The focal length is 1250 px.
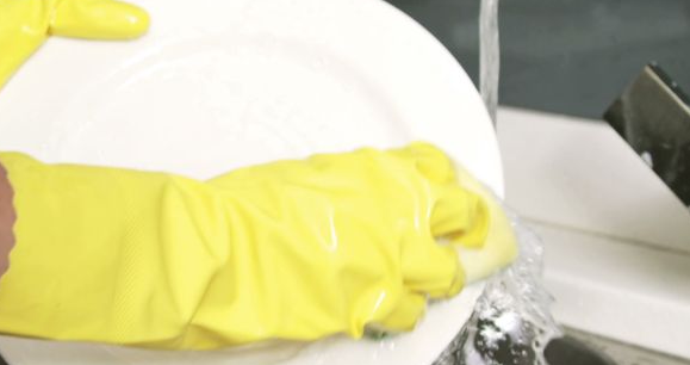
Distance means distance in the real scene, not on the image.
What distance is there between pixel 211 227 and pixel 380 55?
10.2 inches

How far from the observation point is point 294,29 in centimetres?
90

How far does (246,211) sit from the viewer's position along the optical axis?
69 centimetres

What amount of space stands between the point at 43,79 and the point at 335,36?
0.70 ft

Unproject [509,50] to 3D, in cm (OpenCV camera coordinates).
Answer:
(16, -13, 126)

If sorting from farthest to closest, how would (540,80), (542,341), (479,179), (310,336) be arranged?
1. (540,80)
2. (542,341)
3. (479,179)
4. (310,336)

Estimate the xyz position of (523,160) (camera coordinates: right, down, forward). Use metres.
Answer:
(0.18, -0.02, 1.26)

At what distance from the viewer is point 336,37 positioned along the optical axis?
0.90 meters

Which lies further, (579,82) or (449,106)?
(579,82)

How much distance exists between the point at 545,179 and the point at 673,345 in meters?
0.26

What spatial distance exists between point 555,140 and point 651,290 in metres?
0.22

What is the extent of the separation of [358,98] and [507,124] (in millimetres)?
408

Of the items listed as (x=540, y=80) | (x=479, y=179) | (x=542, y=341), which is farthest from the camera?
(x=540, y=80)

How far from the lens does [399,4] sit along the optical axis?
4.36 feet

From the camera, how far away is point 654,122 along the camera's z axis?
98 centimetres

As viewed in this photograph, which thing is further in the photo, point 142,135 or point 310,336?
point 142,135

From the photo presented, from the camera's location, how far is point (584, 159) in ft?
3.96

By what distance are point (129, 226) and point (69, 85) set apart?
0.90 feet

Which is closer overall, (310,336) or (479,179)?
(310,336)

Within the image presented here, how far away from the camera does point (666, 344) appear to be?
3.41 ft

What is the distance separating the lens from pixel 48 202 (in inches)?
24.3

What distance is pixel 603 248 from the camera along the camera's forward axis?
46.1 inches

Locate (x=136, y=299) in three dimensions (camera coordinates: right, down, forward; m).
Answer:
(-0.11, 0.06, 0.65)
